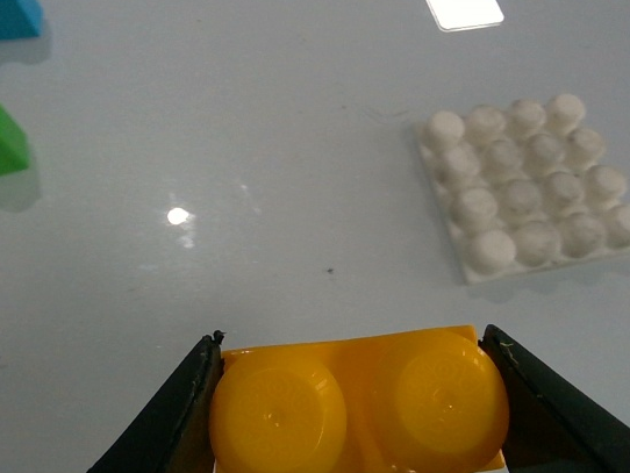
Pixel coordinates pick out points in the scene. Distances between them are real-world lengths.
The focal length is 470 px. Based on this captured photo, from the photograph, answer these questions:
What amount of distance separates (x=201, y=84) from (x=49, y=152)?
12.7cm

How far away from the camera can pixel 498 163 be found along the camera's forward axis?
1.054ft

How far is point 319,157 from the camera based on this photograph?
0.35 meters

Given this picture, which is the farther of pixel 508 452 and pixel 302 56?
pixel 302 56

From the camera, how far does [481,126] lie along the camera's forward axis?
332 mm

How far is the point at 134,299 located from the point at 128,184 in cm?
8.7

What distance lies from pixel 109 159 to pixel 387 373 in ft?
1.01

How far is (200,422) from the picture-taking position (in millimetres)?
77

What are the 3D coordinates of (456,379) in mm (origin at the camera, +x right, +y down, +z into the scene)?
(26, 26, 85)

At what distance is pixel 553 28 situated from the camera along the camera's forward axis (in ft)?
1.37

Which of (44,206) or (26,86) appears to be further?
(26,86)

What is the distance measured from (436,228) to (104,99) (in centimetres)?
27.2

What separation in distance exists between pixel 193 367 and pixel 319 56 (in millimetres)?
353

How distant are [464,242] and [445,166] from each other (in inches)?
2.11

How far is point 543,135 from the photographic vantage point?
333 mm

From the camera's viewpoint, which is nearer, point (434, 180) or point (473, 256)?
point (473, 256)

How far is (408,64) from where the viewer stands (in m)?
0.39

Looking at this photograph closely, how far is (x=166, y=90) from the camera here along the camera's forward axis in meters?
0.36

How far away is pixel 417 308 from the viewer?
0.30 meters

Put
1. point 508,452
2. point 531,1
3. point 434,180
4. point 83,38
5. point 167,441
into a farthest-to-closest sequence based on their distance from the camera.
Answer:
1. point 531,1
2. point 83,38
3. point 434,180
4. point 508,452
5. point 167,441

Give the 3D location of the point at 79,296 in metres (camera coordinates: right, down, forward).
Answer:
(-0.151, 0.039, 0.290)

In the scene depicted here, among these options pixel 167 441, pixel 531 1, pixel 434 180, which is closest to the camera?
pixel 167 441

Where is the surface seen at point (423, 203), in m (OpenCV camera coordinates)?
(0.077, -0.023, 0.333)
